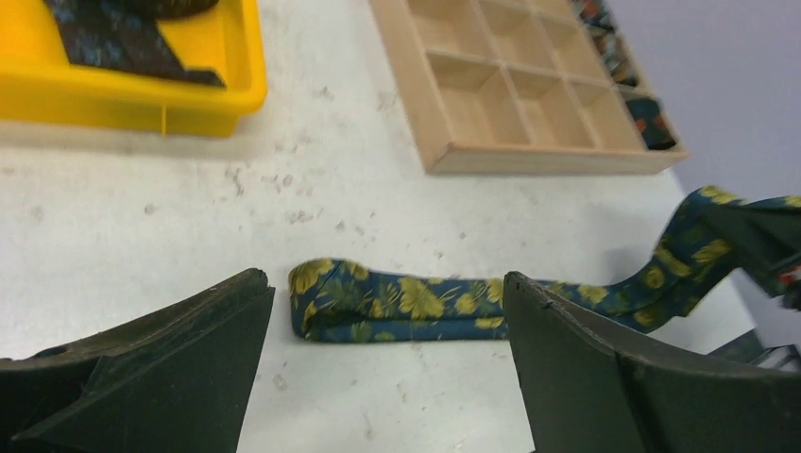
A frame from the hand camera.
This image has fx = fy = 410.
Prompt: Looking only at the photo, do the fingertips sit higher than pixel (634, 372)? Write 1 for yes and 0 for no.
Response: 1.

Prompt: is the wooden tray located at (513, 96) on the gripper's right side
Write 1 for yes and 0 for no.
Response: 1

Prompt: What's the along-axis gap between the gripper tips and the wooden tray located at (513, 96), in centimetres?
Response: Approx. 31.5 cm.

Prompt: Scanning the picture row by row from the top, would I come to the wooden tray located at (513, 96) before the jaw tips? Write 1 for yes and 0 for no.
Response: 1.

